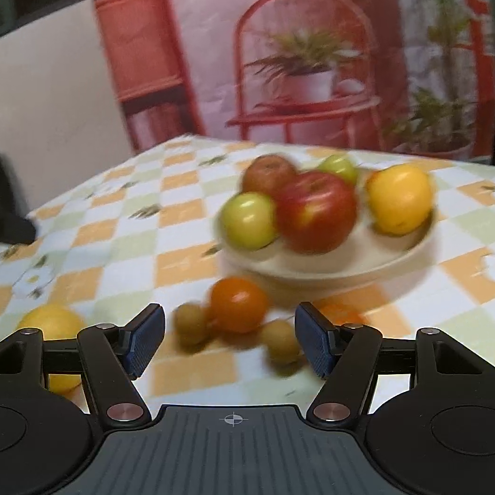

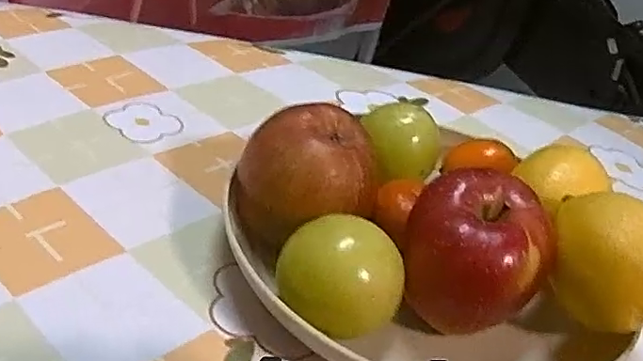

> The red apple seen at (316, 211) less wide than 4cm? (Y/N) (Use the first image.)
N.
